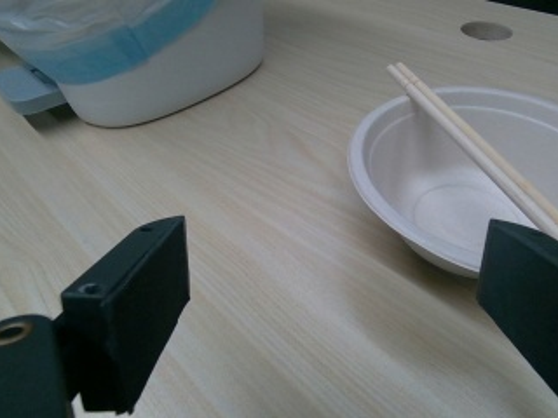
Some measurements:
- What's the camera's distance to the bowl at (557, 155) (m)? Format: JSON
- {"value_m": 0.194}
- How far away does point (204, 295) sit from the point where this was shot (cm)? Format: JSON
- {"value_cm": 18.4}
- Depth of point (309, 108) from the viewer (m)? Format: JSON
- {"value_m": 0.293}
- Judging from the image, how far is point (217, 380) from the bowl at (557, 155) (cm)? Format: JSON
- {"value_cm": 20.3}
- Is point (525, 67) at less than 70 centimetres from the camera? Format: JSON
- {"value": true}
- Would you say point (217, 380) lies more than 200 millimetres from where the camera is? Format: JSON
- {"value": false}
